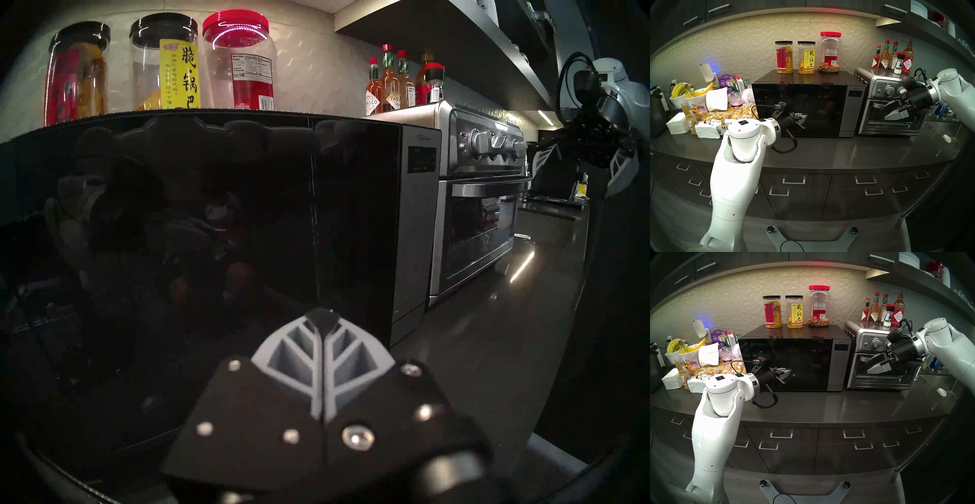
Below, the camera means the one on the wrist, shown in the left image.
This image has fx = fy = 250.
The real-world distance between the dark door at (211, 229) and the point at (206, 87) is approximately 36.3cm.
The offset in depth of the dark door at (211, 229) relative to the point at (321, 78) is -43.4cm.
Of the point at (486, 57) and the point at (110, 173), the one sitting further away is the point at (486, 57).
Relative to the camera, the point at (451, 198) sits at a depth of 35.4cm.
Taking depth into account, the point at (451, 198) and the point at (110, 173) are 38.9cm apart.
